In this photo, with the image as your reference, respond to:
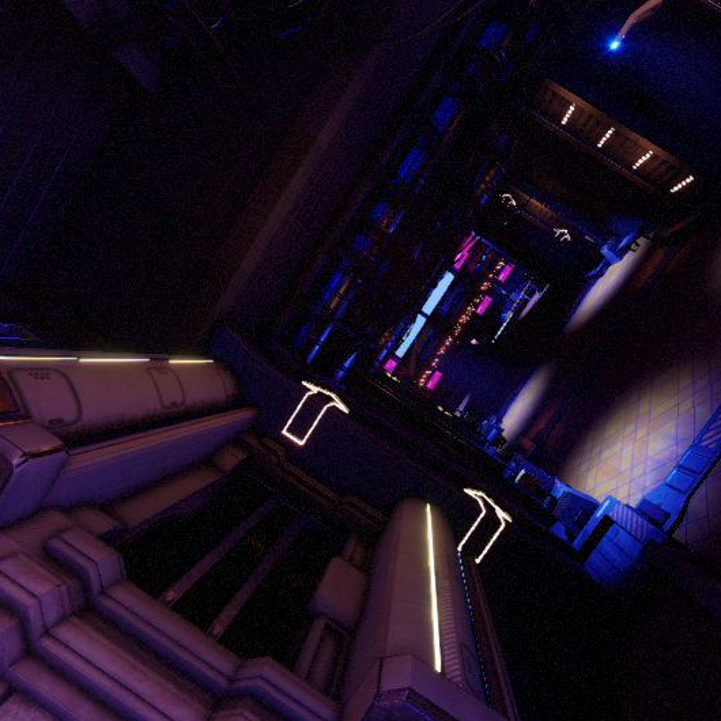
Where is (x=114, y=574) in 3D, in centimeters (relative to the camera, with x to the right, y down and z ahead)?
(-195, 172, 350)

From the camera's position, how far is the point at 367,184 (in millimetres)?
10564

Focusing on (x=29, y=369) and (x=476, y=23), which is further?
(x=476, y=23)

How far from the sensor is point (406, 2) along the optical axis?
7.65 m

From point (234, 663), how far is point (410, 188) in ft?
34.0

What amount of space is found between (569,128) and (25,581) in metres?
21.2

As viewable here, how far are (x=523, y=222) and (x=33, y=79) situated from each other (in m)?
28.6

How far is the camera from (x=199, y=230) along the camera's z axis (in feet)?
26.4

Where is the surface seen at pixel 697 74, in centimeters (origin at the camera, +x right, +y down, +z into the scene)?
(1016, -858, 1308)

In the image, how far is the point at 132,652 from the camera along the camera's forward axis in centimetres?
314

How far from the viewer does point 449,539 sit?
21.2 ft

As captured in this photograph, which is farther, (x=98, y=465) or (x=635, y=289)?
(x=635, y=289)

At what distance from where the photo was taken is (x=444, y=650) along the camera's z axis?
3632mm

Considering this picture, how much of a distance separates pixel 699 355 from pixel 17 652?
13.3 metres

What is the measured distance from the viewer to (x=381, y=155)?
411 inches

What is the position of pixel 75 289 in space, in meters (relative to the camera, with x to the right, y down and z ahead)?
(-5.23, -1.28, 8.51)

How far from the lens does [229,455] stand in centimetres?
712

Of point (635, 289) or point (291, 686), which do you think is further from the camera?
point (635, 289)

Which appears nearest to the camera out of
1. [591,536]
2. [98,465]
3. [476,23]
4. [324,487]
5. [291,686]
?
[291,686]

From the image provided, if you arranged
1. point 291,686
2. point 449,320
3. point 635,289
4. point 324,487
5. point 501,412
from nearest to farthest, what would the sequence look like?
point 291,686 < point 324,487 < point 635,289 < point 501,412 < point 449,320

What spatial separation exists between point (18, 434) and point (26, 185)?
6.25m

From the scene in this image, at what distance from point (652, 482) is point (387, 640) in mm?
8282

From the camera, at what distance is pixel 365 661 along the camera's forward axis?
144 inches
